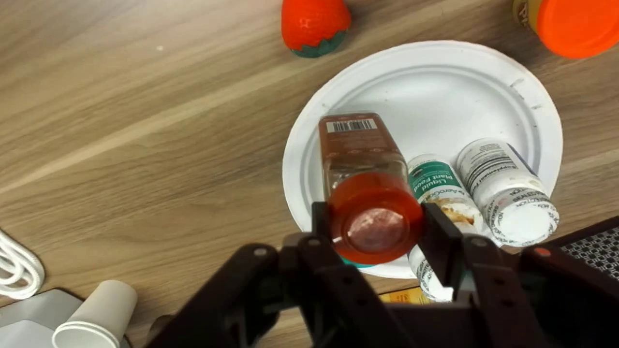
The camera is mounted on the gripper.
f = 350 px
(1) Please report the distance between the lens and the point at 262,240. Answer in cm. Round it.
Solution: Its depth is about 36 centimeters.
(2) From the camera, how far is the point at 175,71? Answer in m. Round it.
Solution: The point at 175,71 sits about 0.27 meters away.
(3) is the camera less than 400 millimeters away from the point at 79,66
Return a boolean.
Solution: true
